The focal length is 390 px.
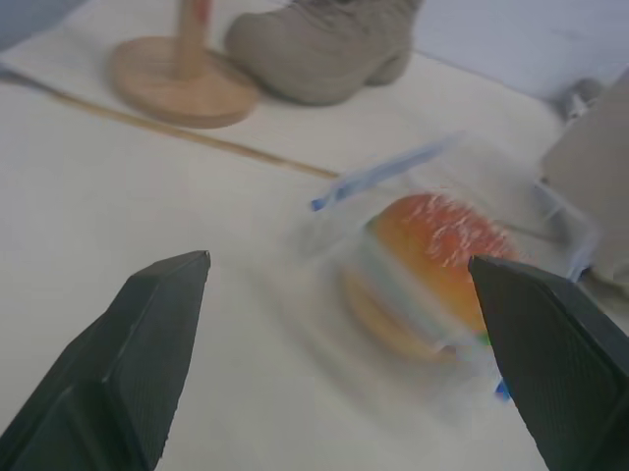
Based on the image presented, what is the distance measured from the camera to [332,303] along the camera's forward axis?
0.714ft

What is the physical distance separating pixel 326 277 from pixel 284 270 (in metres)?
0.025

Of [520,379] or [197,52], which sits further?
[197,52]

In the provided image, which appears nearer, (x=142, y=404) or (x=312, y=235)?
(x=142, y=404)

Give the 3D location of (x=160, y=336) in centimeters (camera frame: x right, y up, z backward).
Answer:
(-2.8, -1.8, -7.0)

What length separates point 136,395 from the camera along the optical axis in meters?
0.061

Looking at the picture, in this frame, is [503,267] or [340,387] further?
[340,387]

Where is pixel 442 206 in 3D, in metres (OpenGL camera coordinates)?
(0.073, 0.017, -0.219)

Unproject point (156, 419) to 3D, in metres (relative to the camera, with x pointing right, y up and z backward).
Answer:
(-0.027, -0.032, -0.066)

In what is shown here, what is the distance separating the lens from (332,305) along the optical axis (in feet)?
0.711

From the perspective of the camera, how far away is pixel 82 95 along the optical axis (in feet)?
0.860

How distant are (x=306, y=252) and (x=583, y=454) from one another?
0.181 meters

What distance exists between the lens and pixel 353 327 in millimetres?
212

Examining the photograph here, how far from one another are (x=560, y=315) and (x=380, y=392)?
14.2 cm

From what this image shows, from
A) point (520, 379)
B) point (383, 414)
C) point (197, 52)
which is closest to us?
point (520, 379)

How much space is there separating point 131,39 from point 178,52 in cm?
4.5

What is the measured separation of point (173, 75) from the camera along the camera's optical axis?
29.9 cm

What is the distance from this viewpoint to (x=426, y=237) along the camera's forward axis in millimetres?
206

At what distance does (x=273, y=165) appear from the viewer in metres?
0.277

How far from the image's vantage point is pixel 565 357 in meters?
0.066

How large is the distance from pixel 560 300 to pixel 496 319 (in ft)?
0.064

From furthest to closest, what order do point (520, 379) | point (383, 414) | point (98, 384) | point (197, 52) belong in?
point (197, 52) → point (383, 414) → point (520, 379) → point (98, 384)
